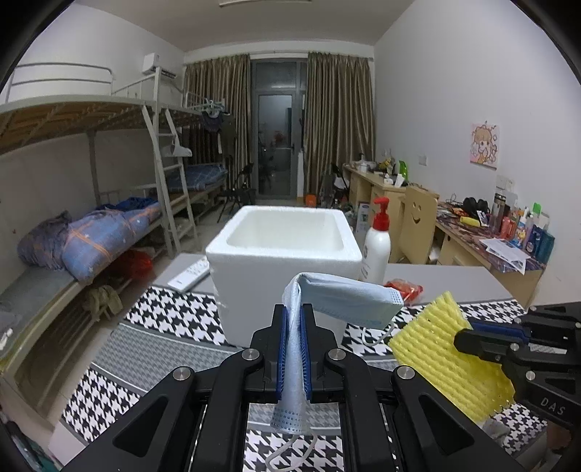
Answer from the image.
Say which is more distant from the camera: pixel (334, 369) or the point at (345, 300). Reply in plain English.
Looking at pixel (334, 369) and the point at (345, 300), the one further back is the point at (345, 300).
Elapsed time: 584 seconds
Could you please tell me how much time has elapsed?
584 seconds
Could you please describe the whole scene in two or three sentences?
A large white box stands on a table with a black-and-white patterned surface, with a bottle, a yellow cloth and other items around it, and dark gripper parts reach in at the edges. Behind the table is a room with a metal bunk bed on the left, curtains and a door at the back, and a cluttered desk on the right.
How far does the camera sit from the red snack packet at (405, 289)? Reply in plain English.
From the viewpoint of this photo, the red snack packet at (405, 289) is 40.4 cm away.
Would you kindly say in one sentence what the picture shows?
The picture shows a patterned tabletop with a white box and assorted items on it, in a room with a bunk bed, curtains and a desk.
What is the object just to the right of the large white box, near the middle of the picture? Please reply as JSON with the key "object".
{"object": "white bottle with a red top"}
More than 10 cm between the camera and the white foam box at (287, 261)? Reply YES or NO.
YES
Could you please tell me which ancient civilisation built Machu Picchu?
The Inca
